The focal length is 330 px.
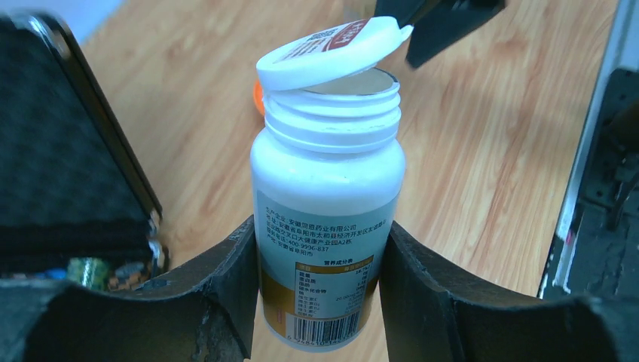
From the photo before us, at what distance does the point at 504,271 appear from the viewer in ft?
1.10

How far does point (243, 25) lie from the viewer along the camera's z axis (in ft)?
1.63

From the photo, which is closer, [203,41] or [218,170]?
[218,170]

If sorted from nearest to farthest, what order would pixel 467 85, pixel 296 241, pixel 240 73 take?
pixel 296 241 → pixel 467 85 → pixel 240 73

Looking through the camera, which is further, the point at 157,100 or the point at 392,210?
the point at 157,100

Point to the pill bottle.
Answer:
(328, 173)

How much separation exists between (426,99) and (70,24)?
552 millimetres

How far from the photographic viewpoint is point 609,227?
343 millimetres

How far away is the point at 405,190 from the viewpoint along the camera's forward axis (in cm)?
37.8

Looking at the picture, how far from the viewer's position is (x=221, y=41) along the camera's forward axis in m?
0.49

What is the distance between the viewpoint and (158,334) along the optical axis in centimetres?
5.3

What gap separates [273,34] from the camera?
0.49 m

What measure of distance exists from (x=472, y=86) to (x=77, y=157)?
452 mm

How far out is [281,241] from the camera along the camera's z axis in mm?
100

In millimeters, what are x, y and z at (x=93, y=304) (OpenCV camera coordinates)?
(-28, 15, 40)

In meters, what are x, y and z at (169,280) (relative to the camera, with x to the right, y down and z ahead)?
(-0.037, 0.023, 0.077)

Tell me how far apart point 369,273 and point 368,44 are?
72mm

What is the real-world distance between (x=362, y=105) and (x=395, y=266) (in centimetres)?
5.9
